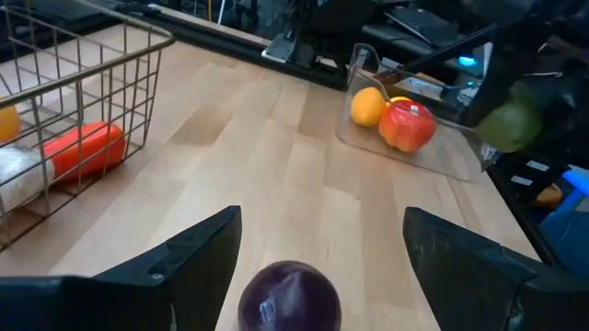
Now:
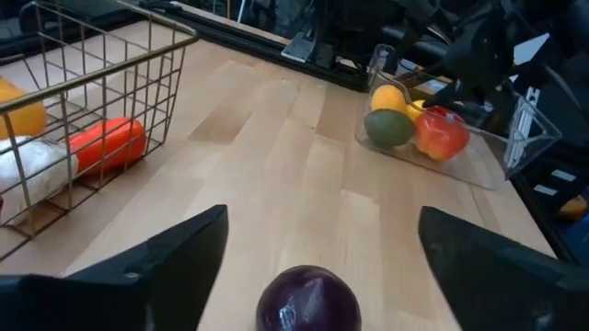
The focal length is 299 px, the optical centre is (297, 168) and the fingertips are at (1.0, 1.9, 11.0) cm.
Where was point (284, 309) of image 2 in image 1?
[264, 304]
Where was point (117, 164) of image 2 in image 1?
[95, 168]
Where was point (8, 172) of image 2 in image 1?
out of view
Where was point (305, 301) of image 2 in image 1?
[283, 295]
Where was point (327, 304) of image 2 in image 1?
[305, 298]
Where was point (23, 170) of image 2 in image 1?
out of view
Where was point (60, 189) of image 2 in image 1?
[35, 196]
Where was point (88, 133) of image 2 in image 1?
[64, 139]
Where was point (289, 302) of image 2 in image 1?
[269, 297]
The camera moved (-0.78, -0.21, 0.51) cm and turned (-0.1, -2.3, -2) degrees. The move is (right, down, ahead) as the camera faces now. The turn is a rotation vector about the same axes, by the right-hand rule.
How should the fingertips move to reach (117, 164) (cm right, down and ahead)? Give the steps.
In image 1: (95, 168)
Lens distortion: small
Corrected for the turn = (95, 168) rotated by (0.1, 2.3, 2) degrees = (112, 161)
Shift in x = 112 - 117 = -5 px, too small to triangulate
Estimated depth: about 27.6 cm
Right of the camera: about -16.8 cm
Down from the camera: about -0.4 cm
Offset = (right, down, depth) - fingertips = (-16.8, -0.4, 27.6) - (1.0, 1.9, 11.0) = (-17.8, -2.3, 16.6) cm
Between the fingers? no
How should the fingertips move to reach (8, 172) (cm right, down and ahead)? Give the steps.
In image 1: out of view, so can't triangulate
Estimated depth: about 19.5 cm
Right of the camera: about -19.1 cm
Down from the camera: about 0.2 cm
Offset = (right, down, depth) - fingertips = (-19.1, 0.2, 19.5) - (1.0, 1.9, 11.0) = (-20.1, -1.7, 8.5) cm
Between the fingers? no
